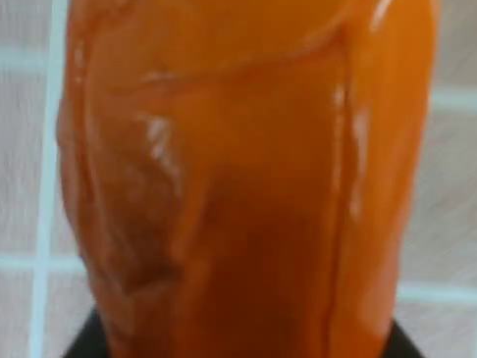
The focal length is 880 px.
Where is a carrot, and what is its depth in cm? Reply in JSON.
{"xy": [252, 12], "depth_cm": 7.1}
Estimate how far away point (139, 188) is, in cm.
7.6
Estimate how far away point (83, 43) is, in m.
0.080
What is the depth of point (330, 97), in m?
0.071
